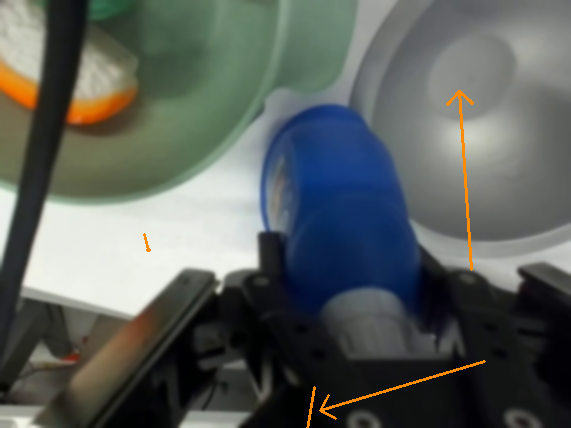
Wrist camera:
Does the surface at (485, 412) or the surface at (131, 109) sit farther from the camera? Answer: surface at (131, 109)
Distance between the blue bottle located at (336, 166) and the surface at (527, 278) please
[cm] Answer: 6.7
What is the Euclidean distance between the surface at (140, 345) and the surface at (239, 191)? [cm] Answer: 13.3
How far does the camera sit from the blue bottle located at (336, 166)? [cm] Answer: 15.5
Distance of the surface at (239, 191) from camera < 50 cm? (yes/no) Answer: Yes.
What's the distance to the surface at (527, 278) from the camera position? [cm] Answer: 12.6
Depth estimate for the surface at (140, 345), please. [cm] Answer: 9.5
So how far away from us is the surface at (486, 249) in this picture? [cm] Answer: 23.5
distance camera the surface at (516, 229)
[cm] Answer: 23.8
